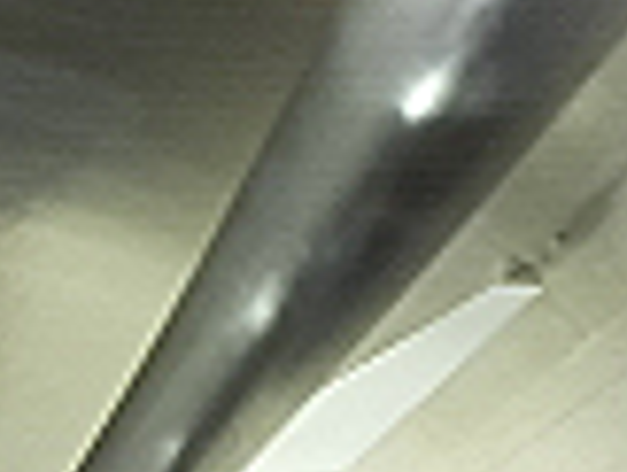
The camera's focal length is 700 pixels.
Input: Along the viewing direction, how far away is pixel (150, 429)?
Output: Close to 6.1 in.
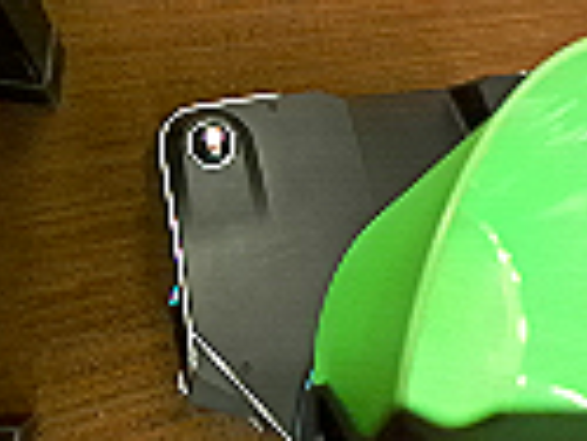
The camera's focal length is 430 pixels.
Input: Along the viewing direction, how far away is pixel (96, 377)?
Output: Close to 24.5 in.
